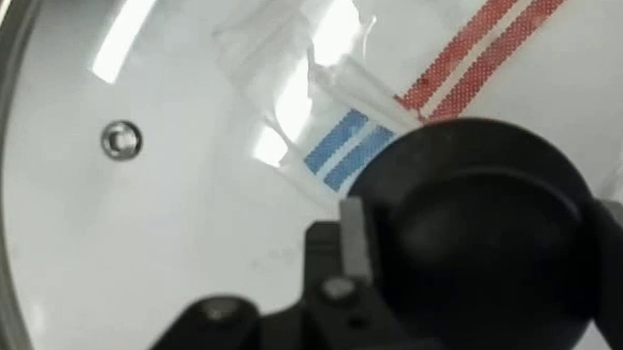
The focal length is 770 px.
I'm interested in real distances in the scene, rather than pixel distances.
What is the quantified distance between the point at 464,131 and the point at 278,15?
0.710 feet

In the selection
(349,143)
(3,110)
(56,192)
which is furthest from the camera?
(56,192)

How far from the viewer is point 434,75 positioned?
1.090ft

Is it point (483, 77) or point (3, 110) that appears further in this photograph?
point (483, 77)

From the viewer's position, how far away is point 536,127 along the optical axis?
1.112 ft

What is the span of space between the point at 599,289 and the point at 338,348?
0.073m

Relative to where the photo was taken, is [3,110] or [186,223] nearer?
[3,110]

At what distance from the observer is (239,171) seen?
0.407 m

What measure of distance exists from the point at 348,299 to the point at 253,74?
269 millimetres

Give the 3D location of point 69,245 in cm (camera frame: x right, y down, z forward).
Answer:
(-13.6, 4.0, 44.1)

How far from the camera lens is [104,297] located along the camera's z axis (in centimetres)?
44.8

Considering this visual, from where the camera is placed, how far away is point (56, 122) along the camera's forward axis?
41.9cm

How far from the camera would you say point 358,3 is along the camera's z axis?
1.071 ft

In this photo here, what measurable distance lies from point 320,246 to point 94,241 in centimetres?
31.7

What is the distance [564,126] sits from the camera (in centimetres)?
33.8

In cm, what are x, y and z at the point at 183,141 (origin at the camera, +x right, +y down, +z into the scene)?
(-6.7, -1.8, 40.9)

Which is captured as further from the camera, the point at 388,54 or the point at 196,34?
the point at 196,34

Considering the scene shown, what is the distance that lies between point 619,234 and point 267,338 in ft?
0.242

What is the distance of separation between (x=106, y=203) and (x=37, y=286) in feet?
0.232

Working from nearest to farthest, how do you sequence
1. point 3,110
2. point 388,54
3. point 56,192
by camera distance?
point 3,110, point 388,54, point 56,192

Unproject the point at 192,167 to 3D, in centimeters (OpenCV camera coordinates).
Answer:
(-6.3, -0.4, 41.2)

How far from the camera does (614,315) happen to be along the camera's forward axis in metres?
0.150

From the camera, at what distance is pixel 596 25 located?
32.2cm
